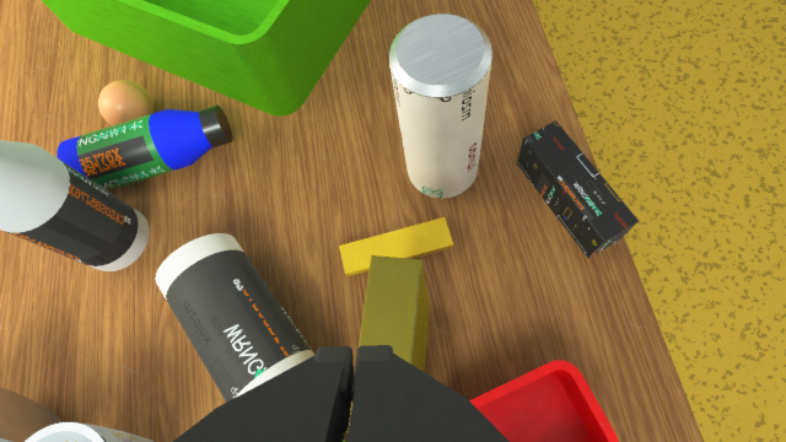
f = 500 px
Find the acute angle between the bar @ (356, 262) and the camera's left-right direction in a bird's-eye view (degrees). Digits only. 14
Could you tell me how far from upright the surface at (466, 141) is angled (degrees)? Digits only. 0
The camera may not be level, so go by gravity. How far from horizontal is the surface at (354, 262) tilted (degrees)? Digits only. 0
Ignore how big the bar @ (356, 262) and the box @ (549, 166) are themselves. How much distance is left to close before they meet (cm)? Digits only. 7
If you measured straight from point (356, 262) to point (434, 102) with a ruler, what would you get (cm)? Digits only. 14
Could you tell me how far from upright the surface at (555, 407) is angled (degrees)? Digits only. 90
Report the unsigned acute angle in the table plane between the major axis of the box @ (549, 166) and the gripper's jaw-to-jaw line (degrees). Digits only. 63
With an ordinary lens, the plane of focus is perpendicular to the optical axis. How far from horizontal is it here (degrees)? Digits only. 22
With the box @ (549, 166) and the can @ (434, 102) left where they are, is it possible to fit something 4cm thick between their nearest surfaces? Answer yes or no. No.
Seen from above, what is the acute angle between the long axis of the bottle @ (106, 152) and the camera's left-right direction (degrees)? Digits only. 16
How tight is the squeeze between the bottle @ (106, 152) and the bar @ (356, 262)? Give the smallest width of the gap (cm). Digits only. 12
